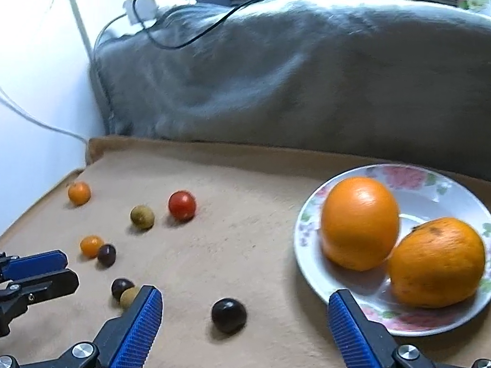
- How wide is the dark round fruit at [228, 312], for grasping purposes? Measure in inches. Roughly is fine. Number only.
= 1
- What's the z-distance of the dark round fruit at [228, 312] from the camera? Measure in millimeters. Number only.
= 205
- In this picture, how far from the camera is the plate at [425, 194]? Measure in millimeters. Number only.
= 246
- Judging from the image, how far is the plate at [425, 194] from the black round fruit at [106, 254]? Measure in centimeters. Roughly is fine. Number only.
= 33
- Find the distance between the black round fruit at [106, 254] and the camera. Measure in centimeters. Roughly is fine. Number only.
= 29
